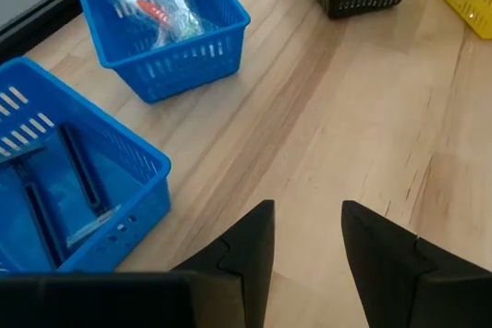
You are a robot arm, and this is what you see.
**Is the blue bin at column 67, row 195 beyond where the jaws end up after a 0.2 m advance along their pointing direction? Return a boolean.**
False

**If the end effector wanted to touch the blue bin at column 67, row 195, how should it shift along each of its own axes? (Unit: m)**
0.165 m to the left, 0.038 m down and 0.096 m forward

